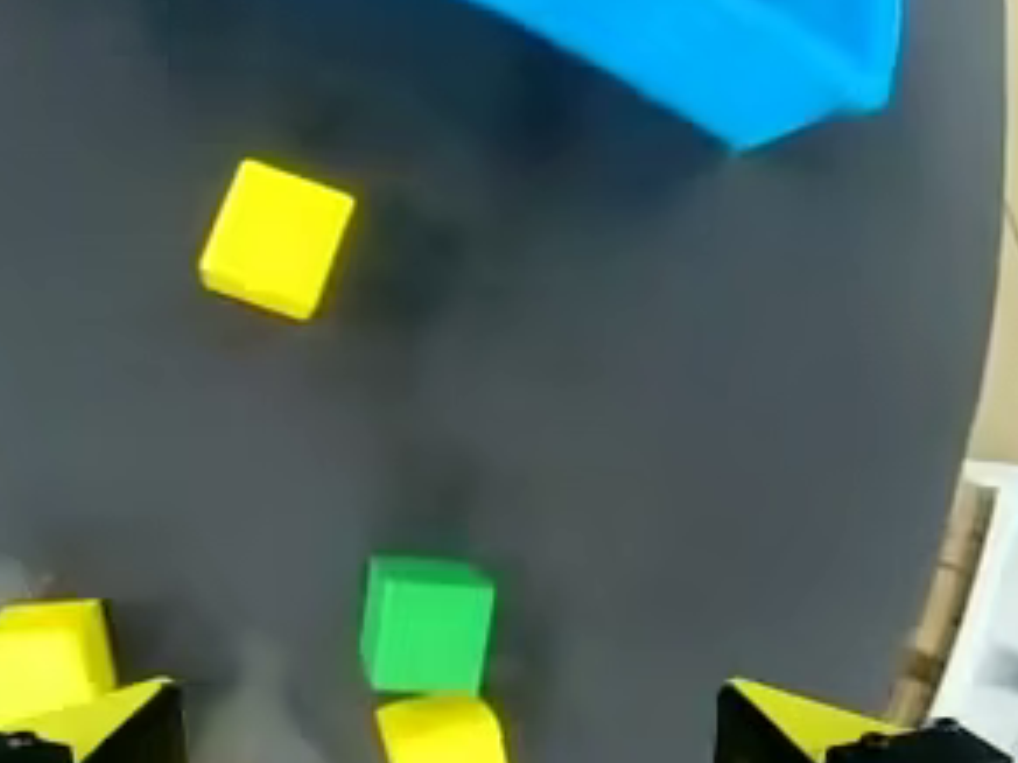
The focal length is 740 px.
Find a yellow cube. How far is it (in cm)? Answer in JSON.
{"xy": [271, 250], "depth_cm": 16.8}
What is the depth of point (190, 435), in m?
0.190
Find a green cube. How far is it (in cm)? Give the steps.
Location: (428, 614)
Edges: (366, 620), (488, 634)
Apparent span = sqrt((488 - 366)^2 + (634 - 620)^2) = 123 px
Real span ≈ 3.1 cm
Distance from the camera = focal length * real span / apparent span = 740 * 3.1 / 123 = 18.7 cm
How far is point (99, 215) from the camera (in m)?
0.180
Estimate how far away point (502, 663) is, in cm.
21.5
